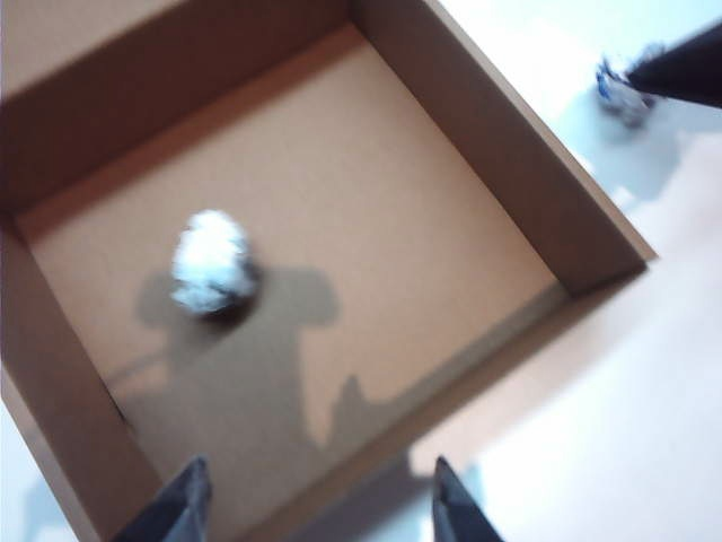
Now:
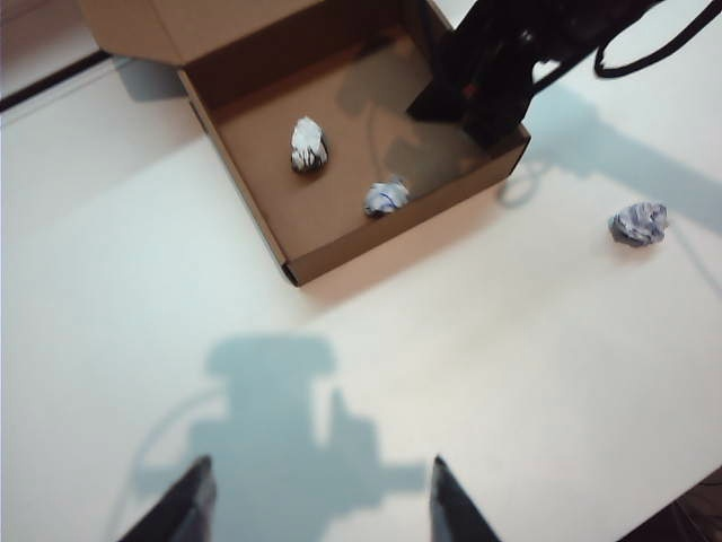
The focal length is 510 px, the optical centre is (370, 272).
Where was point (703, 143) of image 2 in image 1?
out of view
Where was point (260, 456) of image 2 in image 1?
out of view
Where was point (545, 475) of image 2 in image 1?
out of view
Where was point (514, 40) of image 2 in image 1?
out of view
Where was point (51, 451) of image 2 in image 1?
out of view
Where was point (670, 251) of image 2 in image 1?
out of view
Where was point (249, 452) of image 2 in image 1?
out of view
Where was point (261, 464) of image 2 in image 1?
out of view
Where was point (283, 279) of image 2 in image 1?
out of view
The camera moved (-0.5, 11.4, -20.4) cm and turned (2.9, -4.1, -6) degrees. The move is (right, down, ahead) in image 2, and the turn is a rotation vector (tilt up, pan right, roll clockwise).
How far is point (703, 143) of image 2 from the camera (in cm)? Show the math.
Same point in image 1: out of view, so can't triangulate
Estimated depth ≈ 44.2 cm
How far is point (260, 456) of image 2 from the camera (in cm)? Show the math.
Same point in image 1: out of view, so can't triangulate
Estimated depth ≈ 37.9 cm
